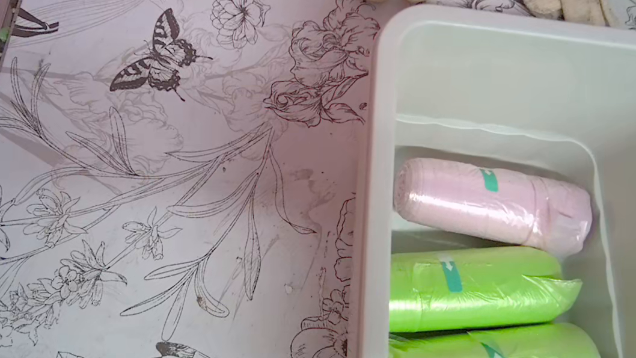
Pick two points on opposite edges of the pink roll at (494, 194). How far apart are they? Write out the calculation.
Physical size ≈ 5.0 cm
Endpoints: (485, 237), (501, 168)
Size in the image = √((501 - 485)² + (237 - 168)²) = 71 px
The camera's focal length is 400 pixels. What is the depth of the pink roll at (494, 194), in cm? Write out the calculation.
Distance = focal length · physical size / size in the image = 400 · 5.0 / 71 = 28.2 cm
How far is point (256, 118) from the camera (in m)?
0.350
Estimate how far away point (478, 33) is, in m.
0.222
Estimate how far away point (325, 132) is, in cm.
34.9
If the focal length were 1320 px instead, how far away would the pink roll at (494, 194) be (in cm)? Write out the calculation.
Distance = focal length · physical size / size in the image = 1320 · 5.0 / 71 = 93.0 cm
